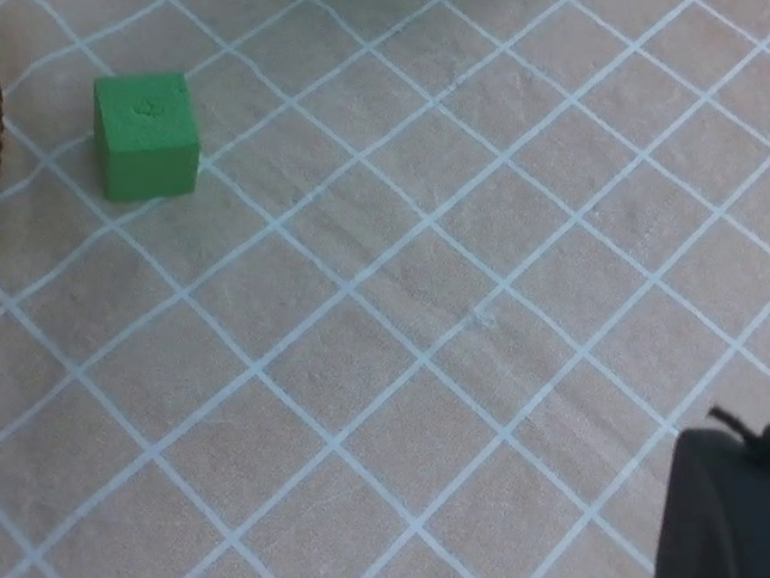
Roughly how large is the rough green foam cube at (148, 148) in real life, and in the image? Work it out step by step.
Physical span ~ 4.6 cm
Endpoints: (139, 76), (154, 197)
Span in pixels = sqrt((154 - 139)**2 + (197 - 76)**2) = 122 px
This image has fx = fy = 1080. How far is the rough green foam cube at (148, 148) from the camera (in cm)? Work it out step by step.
Depth = focal length * physical span / span in pixels = 1080 * 4.6 / 122 = 40.7 cm
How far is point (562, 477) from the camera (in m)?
0.381
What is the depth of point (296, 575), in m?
0.352
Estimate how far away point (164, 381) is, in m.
0.382
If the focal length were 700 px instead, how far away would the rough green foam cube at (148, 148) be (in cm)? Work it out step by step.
Depth = focal length * physical span / span in pixels = 700 * 4.6 / 122 = 26.4 cm
